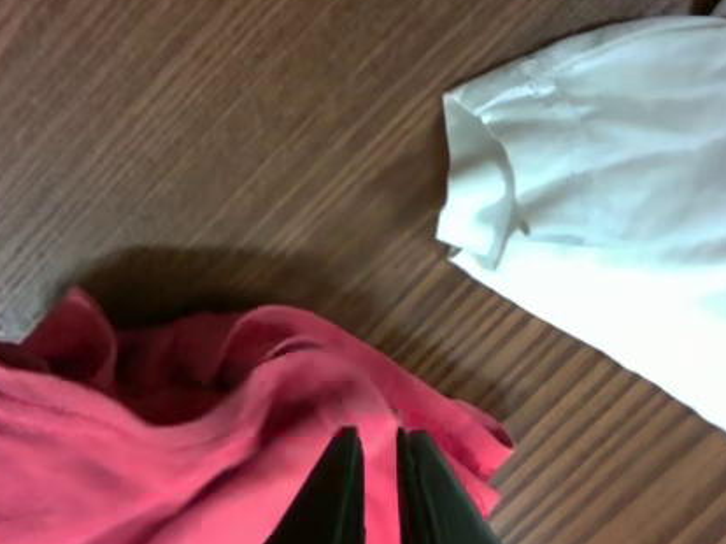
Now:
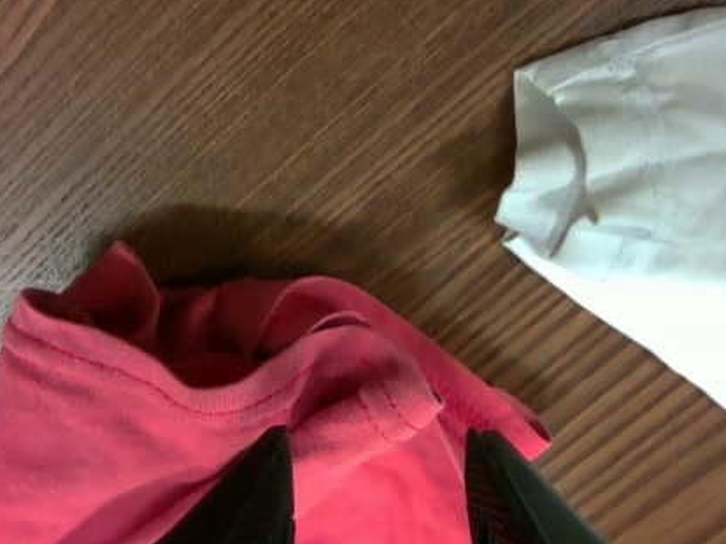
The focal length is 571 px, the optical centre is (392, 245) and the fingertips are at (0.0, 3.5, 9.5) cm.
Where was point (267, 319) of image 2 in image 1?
[224, 351]
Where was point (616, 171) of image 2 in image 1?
[544, 183]
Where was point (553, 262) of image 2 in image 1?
[497, 274]
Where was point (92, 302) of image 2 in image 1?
[50, 349]
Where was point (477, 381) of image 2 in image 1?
[436, 395]
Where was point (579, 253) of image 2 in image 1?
[519, 263]
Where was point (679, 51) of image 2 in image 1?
[594, 65]
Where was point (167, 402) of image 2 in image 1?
[129, 442]
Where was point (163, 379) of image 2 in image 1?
[123, 420]
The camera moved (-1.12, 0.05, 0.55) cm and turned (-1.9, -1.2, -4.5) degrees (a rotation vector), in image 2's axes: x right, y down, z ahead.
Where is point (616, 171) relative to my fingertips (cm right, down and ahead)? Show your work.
Same point in image 1: (544, 183)
Lens distortion: small
With the camera's turn undone = (544, 183) rotated by (1.9, 1.2, 4.5) degrees = (563, 176)
Disparity in x = 563 - 616 = -53 px
Pixels from centre = 563 - 392 = 171 px
Depth = (focal length · move right - pixels from centre · move ahead) / disparity = (571 · (-1.12) - 171 · 0.55) / (-53) = (-639.52 - 94.05) / (-53) = -733.57 / (-53) = 13.8 cm
Right of the camera = (x - centre x) · depth / focal length = (616 - 392) · 13.8 / 571 = 5.4 cm
Down from the camera = (y - centre y) · depth / focal length = (171 - 245) · 13.8 / 571 = -1.8 cm
Offset = (right, down, depth) - fingertips = (5.4, -1.8, 13.8) - (0.0, 3.5, 9.5) = (5.4, -5.3, 4.3) cm
Between the fingers? no
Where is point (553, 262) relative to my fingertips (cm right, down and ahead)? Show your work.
Same point in image 1: (497, 274)
Lens distortion: small
With the camera's turn undone = (497, 274) rotated by (1.9, 1.2, 4.5) degrees = (507, 264)
Disparity in x = 507 - 553 = -46 px
Pixels from centre = 507 - 392 = 115 px
Depth = (focal length · move right - pixels from centre · move ahead) / disparity = (571 · (-1.12) - 115 · 0.55) / (-46) = (-639.52 - 63.25) / (-46) = -702.77 / (-46) = 15.3 cm
Right of the camera = (x - centre x) · depth / focal length = (553 - 392) · 15.3 / 571 = 4.3 cm
Down from the camera = (y - centre y) · depth / focal length = (262 - 245) · 15.3 / 571 = 0.5 cm
Offset = (right, down, depth) - fingertips = (4.3, 0.5, 15.3) - (0.0, 3.5, 9.5) = (4.3, -3.0, 5.8) cm
Between the fingers? no
